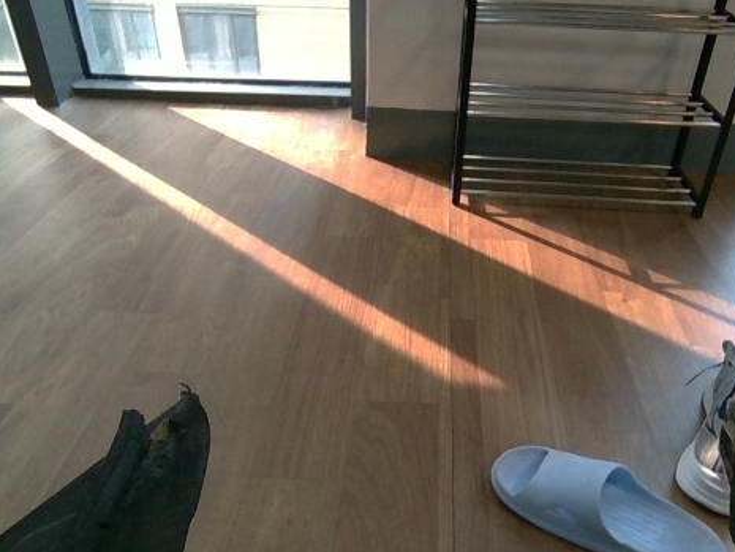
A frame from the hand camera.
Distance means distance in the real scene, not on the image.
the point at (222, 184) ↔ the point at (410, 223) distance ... 422 mm
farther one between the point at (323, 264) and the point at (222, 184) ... the point at (222, 184)
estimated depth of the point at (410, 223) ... 1185 mm
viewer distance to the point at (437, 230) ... 1167 mm
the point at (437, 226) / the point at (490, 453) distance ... 541 mm
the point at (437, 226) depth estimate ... 1179 mm
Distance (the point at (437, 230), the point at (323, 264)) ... 236 mm
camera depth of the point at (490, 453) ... 728 mm
